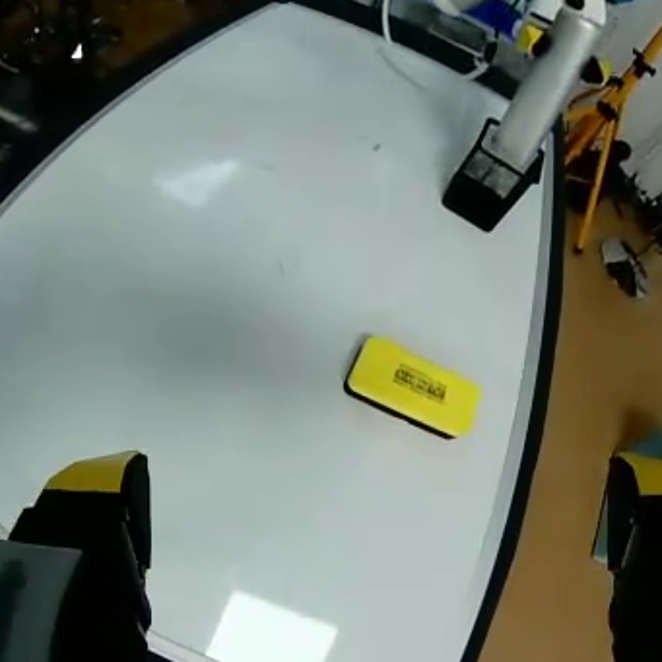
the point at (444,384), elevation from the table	0.025 meters
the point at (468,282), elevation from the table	0.000 meters
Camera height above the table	0.320 meters
